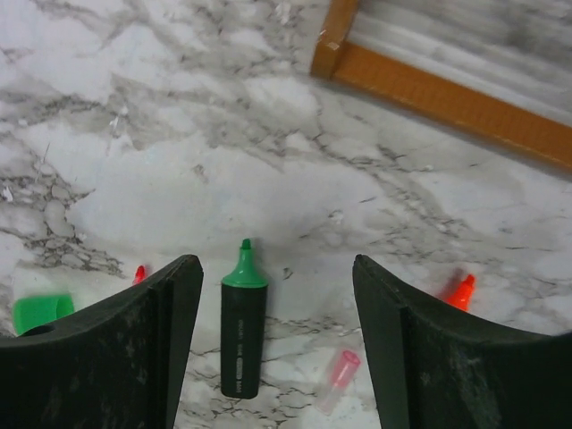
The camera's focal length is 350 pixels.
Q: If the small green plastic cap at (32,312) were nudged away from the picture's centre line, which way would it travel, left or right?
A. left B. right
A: A
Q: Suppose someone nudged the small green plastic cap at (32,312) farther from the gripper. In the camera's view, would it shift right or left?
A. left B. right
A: A
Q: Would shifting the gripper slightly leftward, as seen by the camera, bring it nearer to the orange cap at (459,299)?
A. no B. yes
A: A
